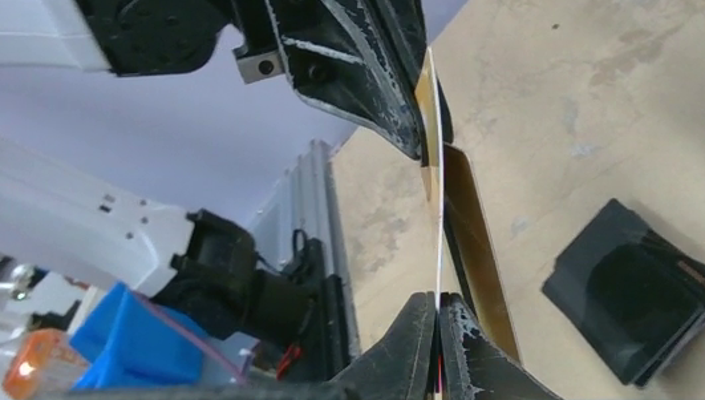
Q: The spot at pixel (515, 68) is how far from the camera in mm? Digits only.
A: 505
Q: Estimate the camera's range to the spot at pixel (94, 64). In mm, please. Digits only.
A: 333
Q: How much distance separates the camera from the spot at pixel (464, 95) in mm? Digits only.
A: 559
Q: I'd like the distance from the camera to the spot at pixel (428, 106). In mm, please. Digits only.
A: 172
